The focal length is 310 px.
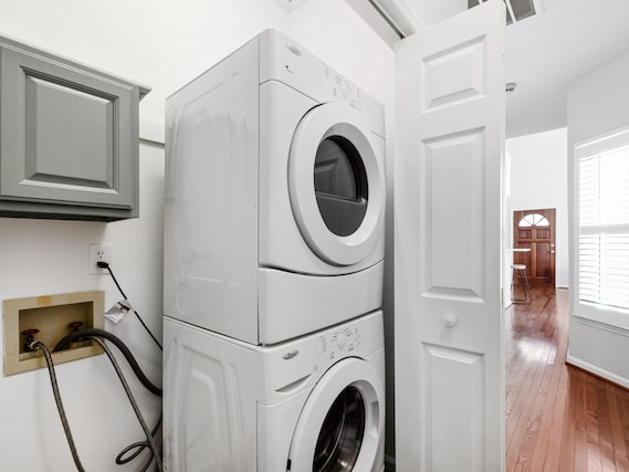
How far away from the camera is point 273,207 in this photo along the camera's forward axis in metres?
0.83

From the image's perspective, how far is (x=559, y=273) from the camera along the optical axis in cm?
759

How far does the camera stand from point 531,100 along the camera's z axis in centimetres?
338

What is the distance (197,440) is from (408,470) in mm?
877

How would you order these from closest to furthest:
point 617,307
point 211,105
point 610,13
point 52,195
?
point 52,195 < point 211,105 < point 610,13 < point 617,307

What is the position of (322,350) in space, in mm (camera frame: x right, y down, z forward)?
(23, 358, 975)

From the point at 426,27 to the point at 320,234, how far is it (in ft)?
3.35

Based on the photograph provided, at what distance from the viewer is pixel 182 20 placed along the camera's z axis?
1.42 meters

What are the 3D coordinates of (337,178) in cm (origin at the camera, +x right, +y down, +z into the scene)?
(8, -21, 115)

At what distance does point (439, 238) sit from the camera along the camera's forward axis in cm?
123

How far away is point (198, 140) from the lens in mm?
1051

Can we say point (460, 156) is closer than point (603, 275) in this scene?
Yes

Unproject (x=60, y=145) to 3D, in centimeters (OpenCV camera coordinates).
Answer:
(-71, -25, 86)

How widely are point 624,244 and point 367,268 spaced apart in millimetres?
2779

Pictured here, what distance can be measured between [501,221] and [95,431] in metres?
1.66

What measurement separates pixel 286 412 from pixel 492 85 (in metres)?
1.25

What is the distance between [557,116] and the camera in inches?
150

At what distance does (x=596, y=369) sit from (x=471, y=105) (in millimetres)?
3103

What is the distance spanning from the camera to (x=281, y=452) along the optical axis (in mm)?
824

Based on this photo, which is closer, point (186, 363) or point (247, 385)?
point (247, 385)

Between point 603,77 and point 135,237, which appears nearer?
point 135,237

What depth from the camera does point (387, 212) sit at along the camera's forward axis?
1610 mm

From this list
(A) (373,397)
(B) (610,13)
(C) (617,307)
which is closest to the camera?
(A) (373,397)
